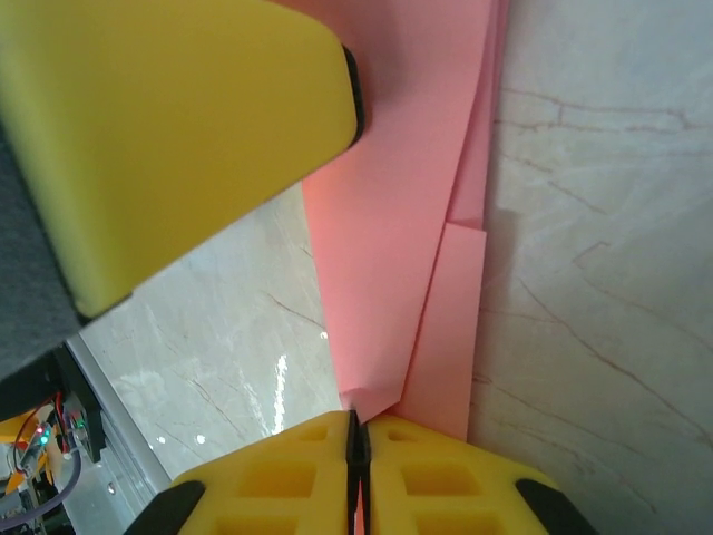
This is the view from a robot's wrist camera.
In the gripper's own coordinates, how far up or down is the paper @ (380, 205) from its approach axis? Roughly is fine. Say it as you would aloud. -> Up: two inches
